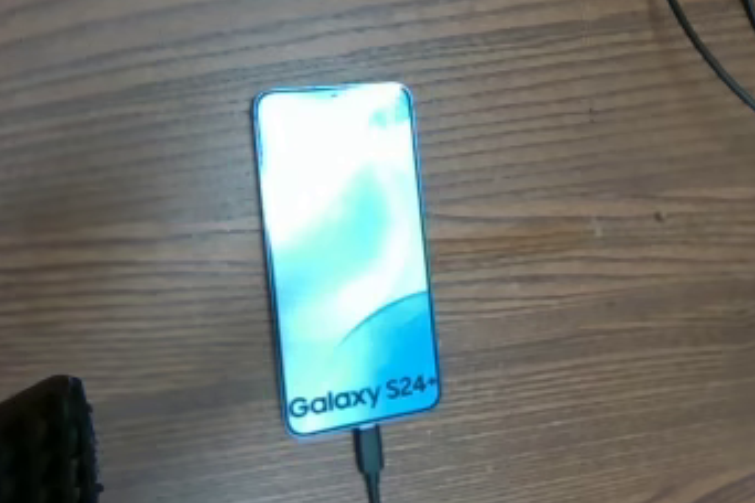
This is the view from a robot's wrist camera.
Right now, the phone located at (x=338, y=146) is 25.0 cm from the gripper tips.
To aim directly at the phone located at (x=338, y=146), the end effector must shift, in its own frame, down.
